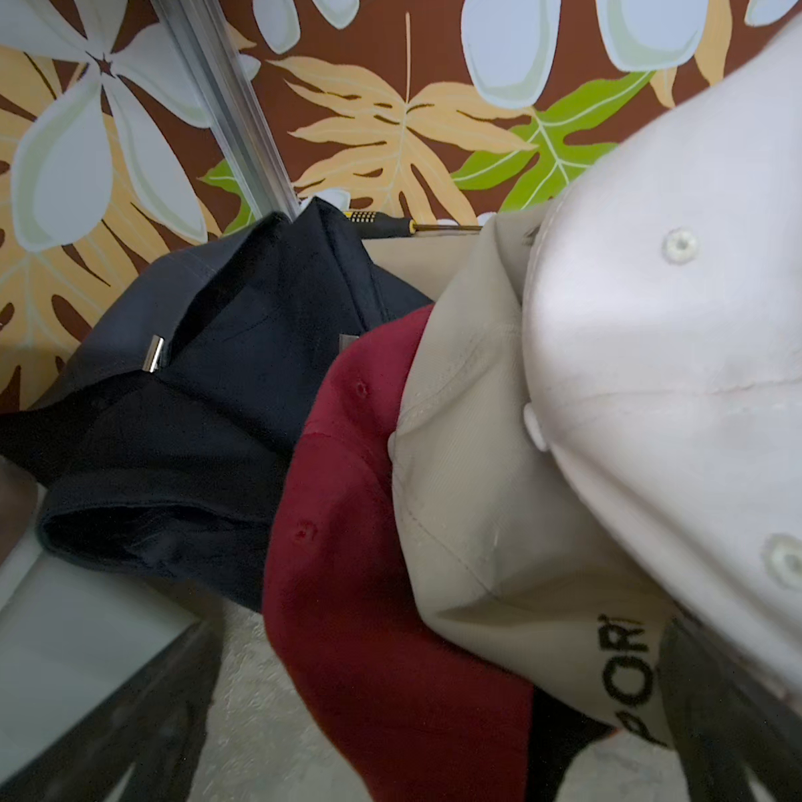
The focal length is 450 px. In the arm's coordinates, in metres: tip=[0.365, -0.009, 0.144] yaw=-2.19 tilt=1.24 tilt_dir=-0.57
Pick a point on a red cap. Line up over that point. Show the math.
Red cap: pixel (427, 716)
Going straight down, the gripper lands at: (455, 673)
Error right in the picture ≈ -0.006 m
Error up in the picture ≈ -0.008 m
Picture right, in the arm's axes = (cos(yaw), sin(yaw)) = (cos(-2.19), sin(-2.19)) = (-0.580, -0.814)
Picture up, in the arm's axes = (-sin(yaw), cos(yaw)) = (0.814, -0.580)
Move = error right × picture right + error up × picture up = -0.006 × (-0.580, -0.814) + (-0.008) × (0.814, -0.580) = (-0.003, 0.010) m
Target = tip + move = (0.365, -0.009) + (-0.003, 0.010) = (0.362, 0.001) m
Distance to move = √((-0.003)² + 0.010²) = 0.010 m
Lined up before the move (within 0.02 m)? 0.010 < 0.02, so yes
